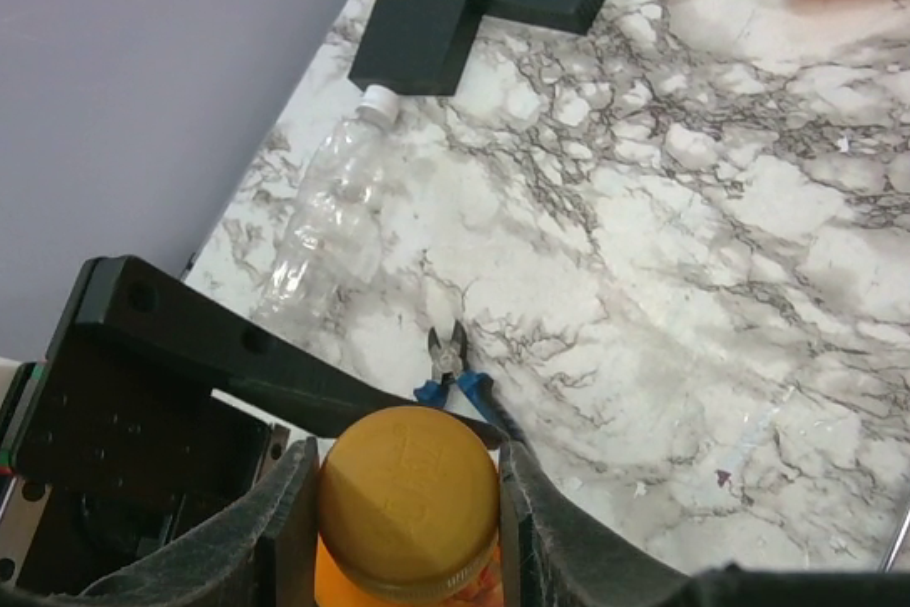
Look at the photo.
If the stray bottle at pixel (330,244) stays put, does the gripper need to shift left to align with it? -> Yes
After the gripper moves 180 millimeters in its pointing direction, are the fingertips beyond the point level with the stray bottle at pixel (330,244)? -> No
Straight-line from the fingertips, is the orange bottle at pixel (408,587) further than 10 millimeters away? -> Yes
To get the stray bottle at pixel (330,244) to the orange bottle at pixel (408,587), which way does it have to go in the frame: down or up? -> Down
